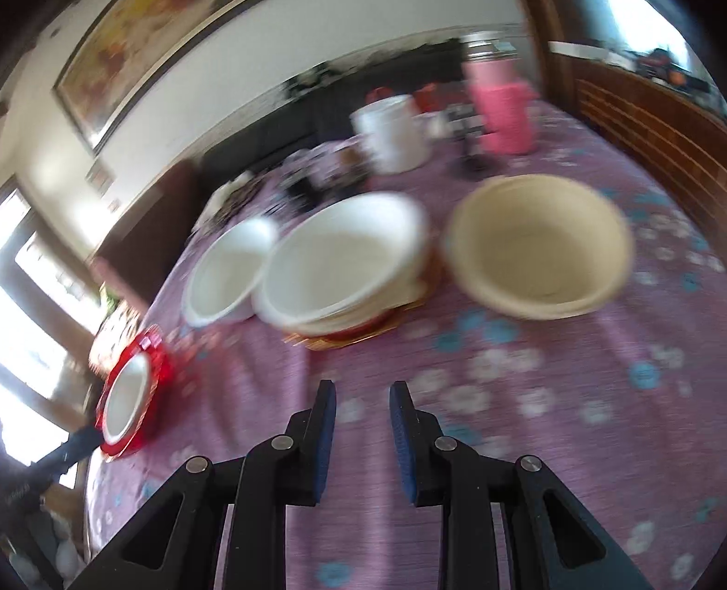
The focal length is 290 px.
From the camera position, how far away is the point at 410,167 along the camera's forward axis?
0.393 meters

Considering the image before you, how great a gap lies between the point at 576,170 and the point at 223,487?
0.428 metres

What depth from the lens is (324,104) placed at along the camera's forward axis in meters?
1.193

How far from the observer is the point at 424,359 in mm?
205

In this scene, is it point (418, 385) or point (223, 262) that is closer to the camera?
point (418, 385)

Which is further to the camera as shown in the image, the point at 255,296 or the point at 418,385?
the point at 255,296

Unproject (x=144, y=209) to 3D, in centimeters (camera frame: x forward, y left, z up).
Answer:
(117.5, 120.8, 50.4)

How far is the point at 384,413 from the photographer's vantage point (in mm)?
189

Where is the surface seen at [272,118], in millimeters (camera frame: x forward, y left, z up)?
(1288, 494, 986)

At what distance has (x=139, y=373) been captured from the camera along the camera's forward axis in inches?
11.43

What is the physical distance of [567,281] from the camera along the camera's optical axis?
189 millimetres

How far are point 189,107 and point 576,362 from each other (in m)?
2.143

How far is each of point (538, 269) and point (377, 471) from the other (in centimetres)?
20.3

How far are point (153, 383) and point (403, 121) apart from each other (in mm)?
473

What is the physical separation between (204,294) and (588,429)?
0.423 metres

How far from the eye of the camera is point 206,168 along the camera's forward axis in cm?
145.1

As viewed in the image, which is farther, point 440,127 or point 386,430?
point 440,127

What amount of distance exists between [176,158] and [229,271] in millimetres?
1922

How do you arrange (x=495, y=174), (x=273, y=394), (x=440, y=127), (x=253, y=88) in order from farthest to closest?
(x=253, y=88)
(x=440, y=127)
(x=495, y=174)
(x=273, y=394)

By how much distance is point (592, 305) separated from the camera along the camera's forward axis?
0.427 feet

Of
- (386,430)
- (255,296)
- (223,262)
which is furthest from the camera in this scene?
(223,262)

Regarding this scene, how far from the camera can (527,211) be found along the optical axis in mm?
225

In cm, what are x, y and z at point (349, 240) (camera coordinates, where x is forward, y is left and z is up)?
(28.8, 1.4, 5.6)
